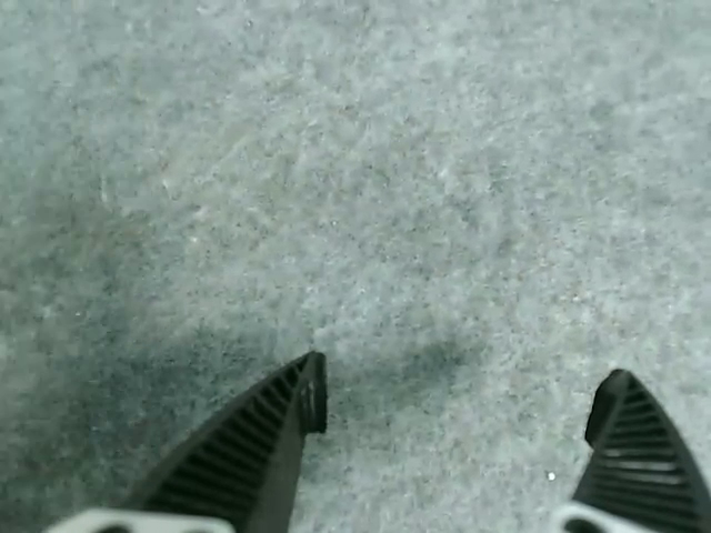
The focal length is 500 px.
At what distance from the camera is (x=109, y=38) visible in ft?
0.607

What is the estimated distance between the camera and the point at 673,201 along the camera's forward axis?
164 millimetres

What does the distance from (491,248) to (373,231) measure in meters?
0.039

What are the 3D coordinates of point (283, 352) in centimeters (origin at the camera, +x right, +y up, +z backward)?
(-2.7, -2.7, -15.7)

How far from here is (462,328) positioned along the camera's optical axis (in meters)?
0.157

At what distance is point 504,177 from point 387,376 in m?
0.077

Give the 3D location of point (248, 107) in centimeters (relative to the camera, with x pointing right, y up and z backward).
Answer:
(-4.2, 5.7, -17.7)

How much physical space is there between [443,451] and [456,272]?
5.5cm

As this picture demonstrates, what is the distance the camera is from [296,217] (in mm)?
167

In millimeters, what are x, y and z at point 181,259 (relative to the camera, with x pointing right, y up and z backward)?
(-61, 3, -164)

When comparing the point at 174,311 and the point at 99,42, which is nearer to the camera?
the point at 174,311

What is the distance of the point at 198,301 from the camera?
0.161m

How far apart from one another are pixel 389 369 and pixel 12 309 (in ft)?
0.402

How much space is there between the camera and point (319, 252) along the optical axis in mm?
164

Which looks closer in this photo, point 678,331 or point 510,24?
point 678,331

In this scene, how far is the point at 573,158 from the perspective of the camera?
0.555 ft

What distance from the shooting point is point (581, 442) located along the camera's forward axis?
0.149 m

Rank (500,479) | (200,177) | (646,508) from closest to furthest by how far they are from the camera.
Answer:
1. (646,508)
2. (500,479)
3. (200,177)

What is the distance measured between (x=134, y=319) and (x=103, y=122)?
0.236 feet

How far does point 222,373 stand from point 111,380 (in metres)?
0.035

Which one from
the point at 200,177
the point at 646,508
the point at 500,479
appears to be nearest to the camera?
the point at 646,508

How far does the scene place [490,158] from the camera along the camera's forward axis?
0.170 m

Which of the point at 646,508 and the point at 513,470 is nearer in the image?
the point at 646,508
